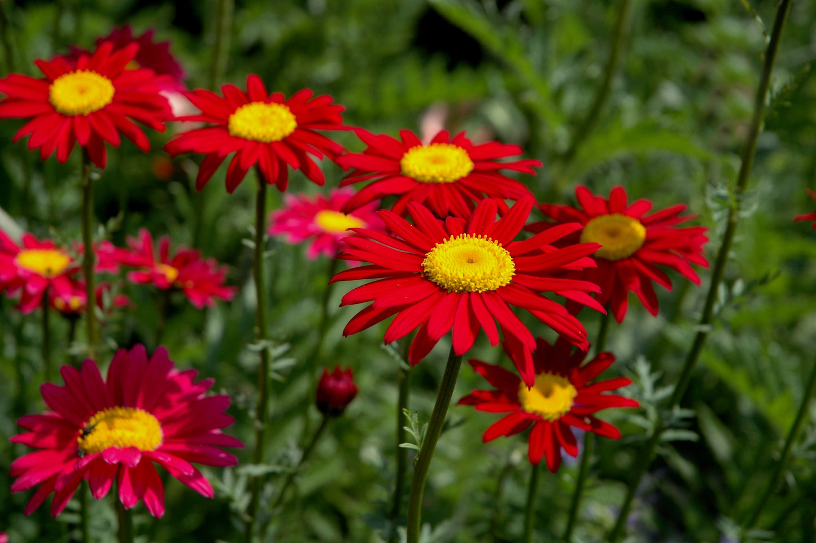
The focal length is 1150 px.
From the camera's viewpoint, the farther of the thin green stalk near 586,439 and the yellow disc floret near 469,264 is the thin green stalk.
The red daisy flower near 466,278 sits 10 inches from the camera.
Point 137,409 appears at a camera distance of 12 inches.
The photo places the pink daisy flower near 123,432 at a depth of 12 inches.
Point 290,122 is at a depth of 13 inches.
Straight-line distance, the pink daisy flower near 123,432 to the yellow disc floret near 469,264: 4 inches.
